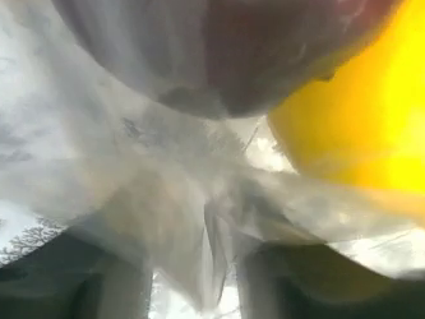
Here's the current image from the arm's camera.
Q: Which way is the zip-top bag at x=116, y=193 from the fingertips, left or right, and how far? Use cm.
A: left 2.7 cm
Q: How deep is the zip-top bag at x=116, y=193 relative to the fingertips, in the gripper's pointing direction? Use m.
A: ~0.012 m
